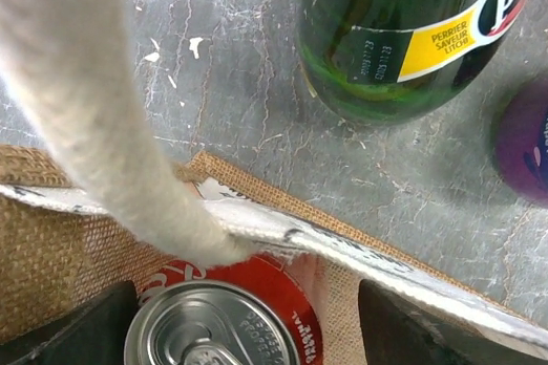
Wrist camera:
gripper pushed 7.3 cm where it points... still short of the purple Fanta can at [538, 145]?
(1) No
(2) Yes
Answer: 1
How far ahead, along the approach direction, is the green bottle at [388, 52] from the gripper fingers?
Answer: 1.7 cm
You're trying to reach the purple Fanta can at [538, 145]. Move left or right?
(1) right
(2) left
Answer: 1
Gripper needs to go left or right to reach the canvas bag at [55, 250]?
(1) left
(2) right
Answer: 1
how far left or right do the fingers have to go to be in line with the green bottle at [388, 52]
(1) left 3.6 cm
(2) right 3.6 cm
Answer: 2
